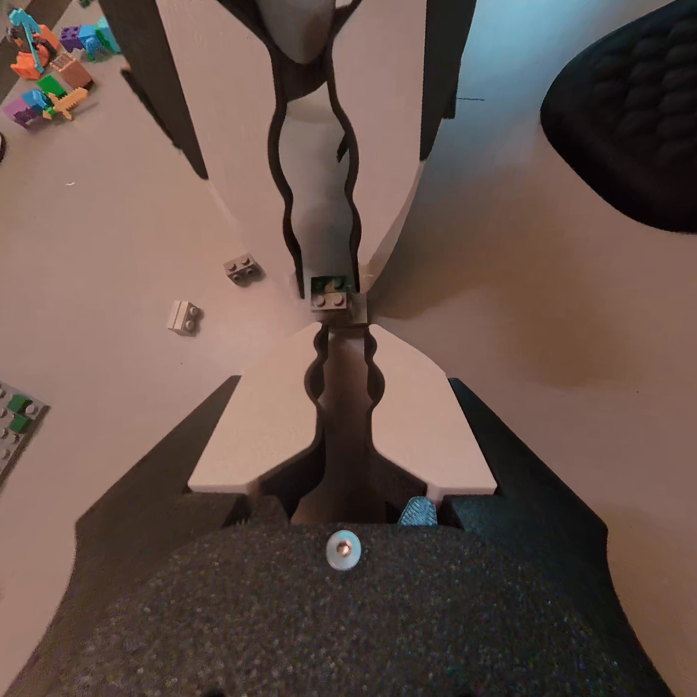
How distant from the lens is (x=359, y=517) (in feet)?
0.421

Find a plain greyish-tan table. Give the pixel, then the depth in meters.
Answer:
(113,233), 0.187 meters

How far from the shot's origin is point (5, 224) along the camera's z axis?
7.85 inches

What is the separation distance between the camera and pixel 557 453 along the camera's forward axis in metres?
0.126

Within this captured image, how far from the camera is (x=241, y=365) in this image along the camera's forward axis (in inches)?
6.06

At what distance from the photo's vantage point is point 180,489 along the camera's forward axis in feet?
0.201

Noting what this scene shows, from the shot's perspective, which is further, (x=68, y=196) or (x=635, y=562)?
(x=68, y=196)

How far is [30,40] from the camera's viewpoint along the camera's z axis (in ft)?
0.746

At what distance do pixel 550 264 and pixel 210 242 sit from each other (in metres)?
0.190

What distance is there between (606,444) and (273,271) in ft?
0.522

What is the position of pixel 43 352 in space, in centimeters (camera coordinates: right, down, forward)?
(-17.6, 0.2, 16.9)

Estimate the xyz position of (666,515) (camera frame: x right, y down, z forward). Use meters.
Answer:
(0.126, 0.066, 0.116)

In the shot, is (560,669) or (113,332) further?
(113,332)

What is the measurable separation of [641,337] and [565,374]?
0.128ft

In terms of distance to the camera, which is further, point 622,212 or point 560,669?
point 622,212

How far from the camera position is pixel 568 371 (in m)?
0.135

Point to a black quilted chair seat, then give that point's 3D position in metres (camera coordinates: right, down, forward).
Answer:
[633, 124], at (0.141, -0.111, 0.145)

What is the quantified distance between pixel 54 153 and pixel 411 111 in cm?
27.3

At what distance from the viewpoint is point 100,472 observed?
146 millimetres
